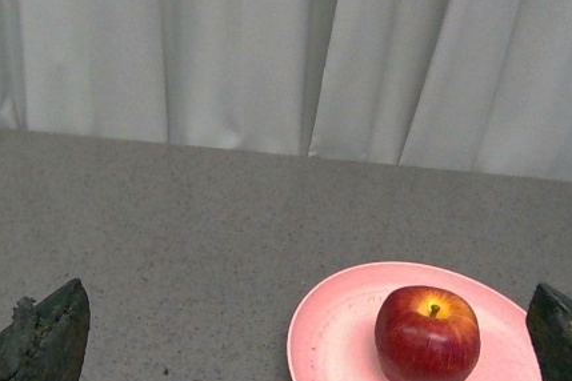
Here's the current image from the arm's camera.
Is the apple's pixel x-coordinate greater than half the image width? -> Yes
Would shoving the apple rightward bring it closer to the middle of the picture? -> No
